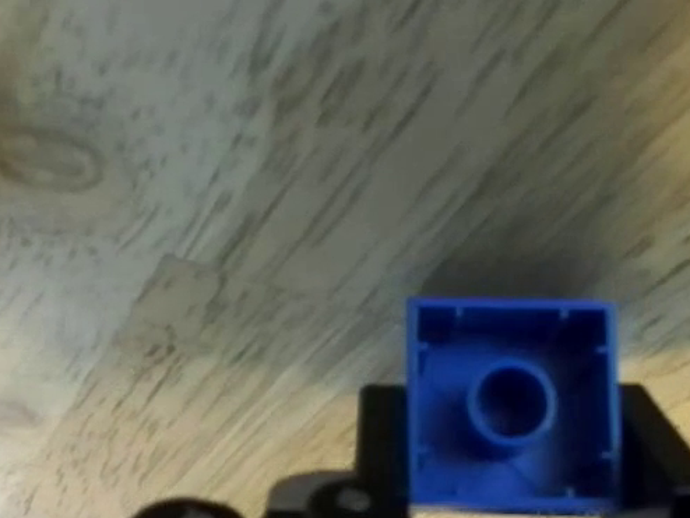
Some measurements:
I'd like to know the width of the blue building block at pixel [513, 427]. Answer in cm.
3.1 cm.
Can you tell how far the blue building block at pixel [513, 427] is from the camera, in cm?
15.6 cm.
